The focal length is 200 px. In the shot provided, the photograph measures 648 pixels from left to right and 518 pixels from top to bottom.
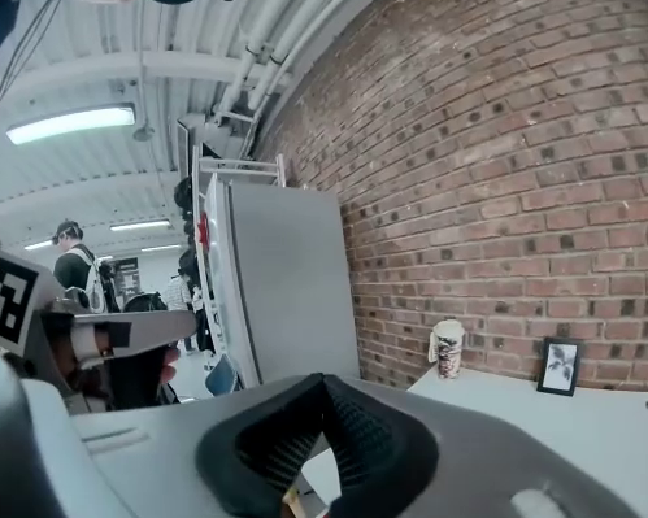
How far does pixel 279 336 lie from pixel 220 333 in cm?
51.0

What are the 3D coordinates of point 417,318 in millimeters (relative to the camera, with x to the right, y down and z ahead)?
(357, 222, 682)

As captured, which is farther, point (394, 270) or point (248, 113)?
point (248, 113)

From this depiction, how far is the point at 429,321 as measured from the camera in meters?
0.644

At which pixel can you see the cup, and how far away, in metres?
(446, 349), 0.484 metres

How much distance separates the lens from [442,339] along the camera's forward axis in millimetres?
494

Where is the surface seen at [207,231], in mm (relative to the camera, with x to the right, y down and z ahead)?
(-464, -116, 716)

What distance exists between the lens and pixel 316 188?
113.2 cm

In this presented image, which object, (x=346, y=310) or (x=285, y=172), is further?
(x=285, y=172)

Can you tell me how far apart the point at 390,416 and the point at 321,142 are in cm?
123.0

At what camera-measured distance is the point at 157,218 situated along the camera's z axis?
321.6cm

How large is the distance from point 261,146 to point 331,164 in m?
1.228

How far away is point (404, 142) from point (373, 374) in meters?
1.051

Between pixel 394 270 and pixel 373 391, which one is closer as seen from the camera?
pixel 373 391

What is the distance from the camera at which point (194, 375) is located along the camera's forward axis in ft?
6.287

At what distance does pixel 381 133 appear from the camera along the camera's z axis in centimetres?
73.3

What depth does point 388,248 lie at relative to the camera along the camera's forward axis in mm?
773

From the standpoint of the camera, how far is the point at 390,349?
2.600 ft
